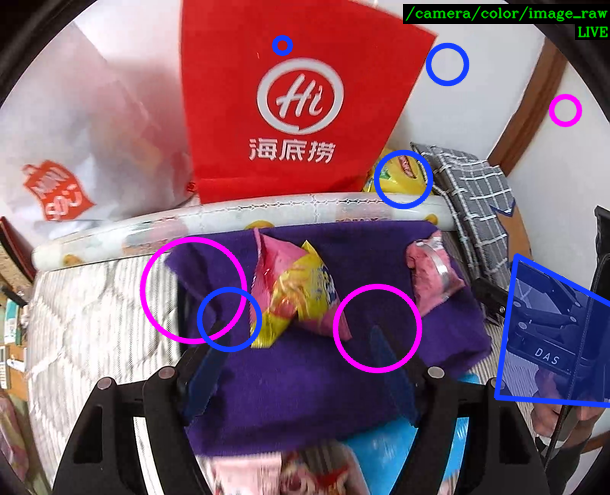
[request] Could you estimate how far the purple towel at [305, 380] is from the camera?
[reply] approx. 20.0 cm
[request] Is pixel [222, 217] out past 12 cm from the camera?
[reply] yes
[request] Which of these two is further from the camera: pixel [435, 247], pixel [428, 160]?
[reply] pixel [428, 160]
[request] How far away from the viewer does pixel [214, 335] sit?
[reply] approx. 9.6 cm
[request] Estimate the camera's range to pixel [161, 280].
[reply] approx. 22.8 cm
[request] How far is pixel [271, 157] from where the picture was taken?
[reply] approx. 24.2 cm
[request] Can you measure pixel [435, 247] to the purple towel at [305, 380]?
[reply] approx. 20.9 cm
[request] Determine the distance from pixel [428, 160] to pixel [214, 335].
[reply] approx. 41.9 cm
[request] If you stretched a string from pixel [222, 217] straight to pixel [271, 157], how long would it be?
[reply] approx. 8.7 cm
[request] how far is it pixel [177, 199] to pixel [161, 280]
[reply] approx. 11.1 cm
